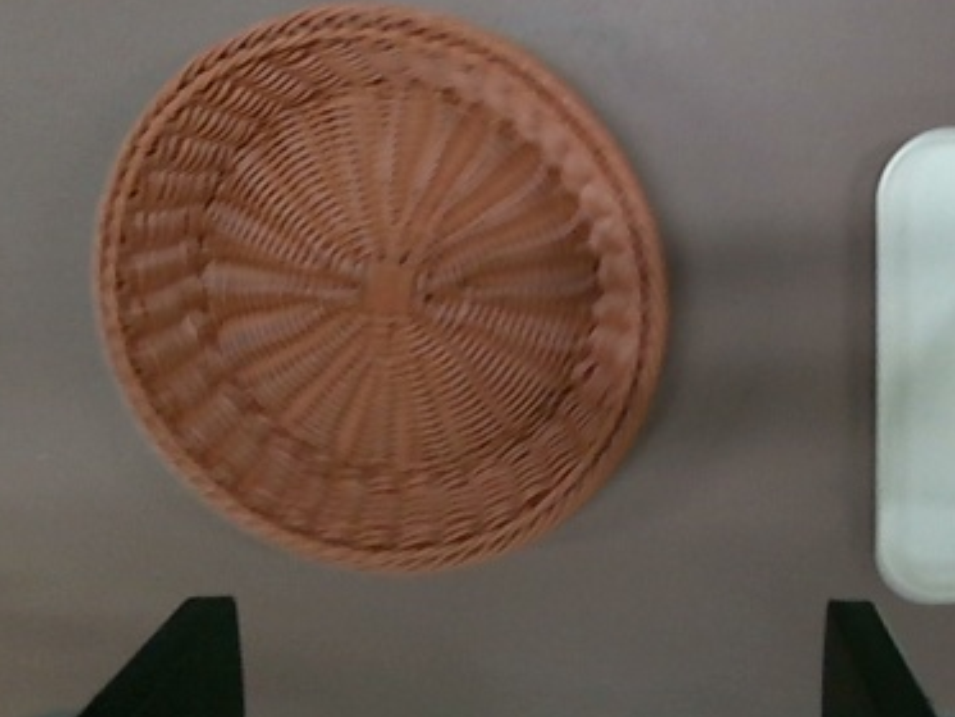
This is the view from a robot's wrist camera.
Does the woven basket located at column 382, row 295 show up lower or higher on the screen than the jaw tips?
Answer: Higher
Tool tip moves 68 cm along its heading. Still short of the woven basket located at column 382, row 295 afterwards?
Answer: No
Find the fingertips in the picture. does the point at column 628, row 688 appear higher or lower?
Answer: Lower
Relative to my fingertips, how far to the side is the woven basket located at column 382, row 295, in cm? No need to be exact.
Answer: 11 cm left
